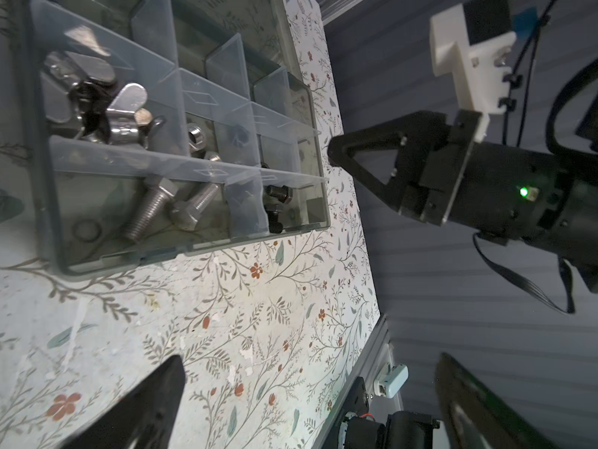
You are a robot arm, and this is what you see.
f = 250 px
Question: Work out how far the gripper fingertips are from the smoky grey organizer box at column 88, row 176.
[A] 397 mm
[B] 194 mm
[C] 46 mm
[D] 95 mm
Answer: [B] 194 mm

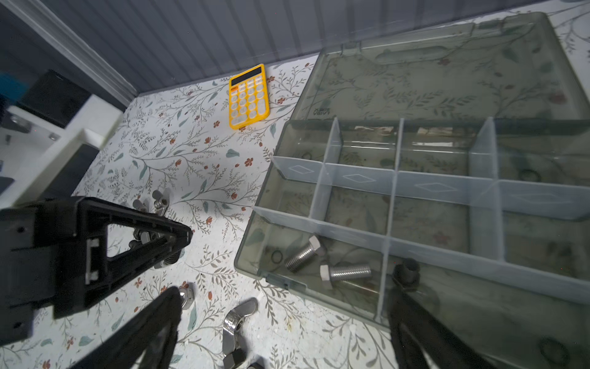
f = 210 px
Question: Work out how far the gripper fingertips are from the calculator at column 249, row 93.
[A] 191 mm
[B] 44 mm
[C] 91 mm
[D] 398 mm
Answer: [D] 398 mm

